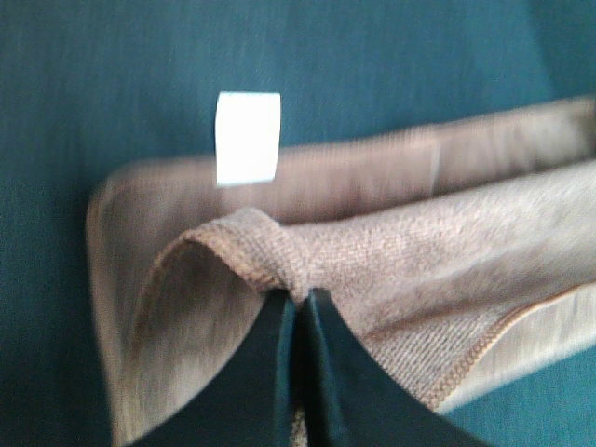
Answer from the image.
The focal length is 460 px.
### Please, the length of the white tag at pixel column 248, row 138? (in centimeters) Leave out the unit.
4.3

### Estimate the white tag at pixel column 248, row 138's real width, not how big it looks in the image. (in centimeters) Leave out the unit.
3.0

### Report the depth value at the white tag at pixel column 248, row 138. (in centimeters) Leave out the unit.
20.9

